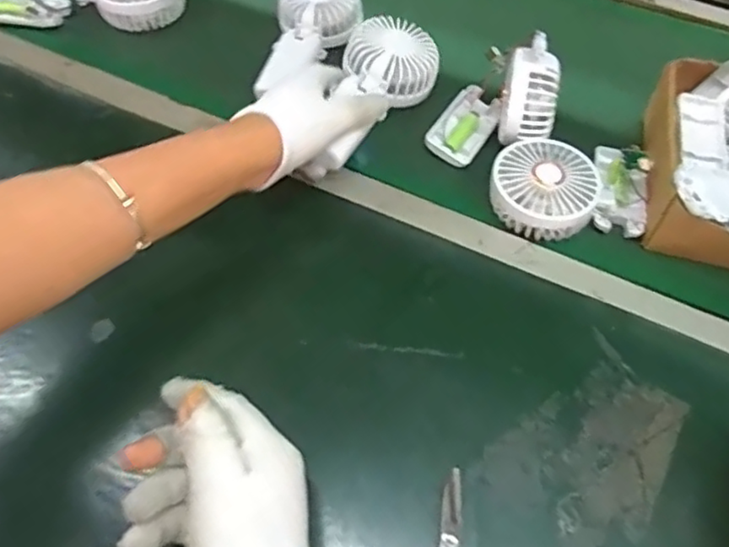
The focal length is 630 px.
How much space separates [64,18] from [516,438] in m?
0.619

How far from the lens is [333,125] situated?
47.6 cm

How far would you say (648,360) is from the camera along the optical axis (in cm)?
44.5

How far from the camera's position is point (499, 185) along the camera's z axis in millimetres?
503

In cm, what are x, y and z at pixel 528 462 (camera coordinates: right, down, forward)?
(10.6, 11.7, 41.5)

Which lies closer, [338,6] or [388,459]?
[388,459]

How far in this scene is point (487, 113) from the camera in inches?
23.58

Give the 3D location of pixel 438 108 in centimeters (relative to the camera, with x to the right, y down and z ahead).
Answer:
(7.0, -15.6, 57.3)

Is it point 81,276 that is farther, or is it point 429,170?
point 429,170

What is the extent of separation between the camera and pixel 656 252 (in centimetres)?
50.6

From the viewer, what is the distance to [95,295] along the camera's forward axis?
509mm

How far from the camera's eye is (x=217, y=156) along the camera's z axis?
43.4 centimetres

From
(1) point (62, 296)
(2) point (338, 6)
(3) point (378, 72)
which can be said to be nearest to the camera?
(1) point (62, 296)

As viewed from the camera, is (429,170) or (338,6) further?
(338,6)

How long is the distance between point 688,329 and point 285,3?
488mm

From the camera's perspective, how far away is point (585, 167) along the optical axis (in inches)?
20.00

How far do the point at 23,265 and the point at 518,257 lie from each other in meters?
0.338

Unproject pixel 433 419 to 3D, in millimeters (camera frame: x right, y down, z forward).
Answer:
(48, 96, 443)

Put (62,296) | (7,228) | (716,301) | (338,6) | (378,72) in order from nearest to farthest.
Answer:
(7,228) < (62,296) < (716,301) < (378,72) < (338,6)

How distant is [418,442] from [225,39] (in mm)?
501

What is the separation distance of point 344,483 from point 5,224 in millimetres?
255

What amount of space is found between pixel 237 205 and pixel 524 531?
32.3cm

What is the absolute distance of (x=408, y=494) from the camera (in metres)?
0.419
